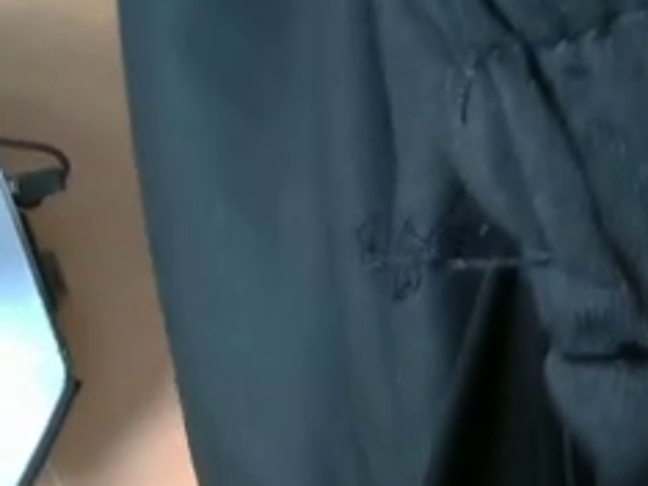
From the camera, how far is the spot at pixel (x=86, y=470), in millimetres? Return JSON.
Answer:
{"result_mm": 1138}
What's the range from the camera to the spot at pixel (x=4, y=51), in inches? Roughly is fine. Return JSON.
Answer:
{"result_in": 46}
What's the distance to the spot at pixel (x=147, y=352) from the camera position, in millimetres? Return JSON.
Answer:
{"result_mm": 1159}
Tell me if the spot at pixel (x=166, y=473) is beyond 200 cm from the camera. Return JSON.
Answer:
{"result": false}
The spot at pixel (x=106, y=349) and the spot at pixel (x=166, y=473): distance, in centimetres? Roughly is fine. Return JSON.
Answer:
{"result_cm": 17}
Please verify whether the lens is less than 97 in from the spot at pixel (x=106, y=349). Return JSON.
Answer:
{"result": true}
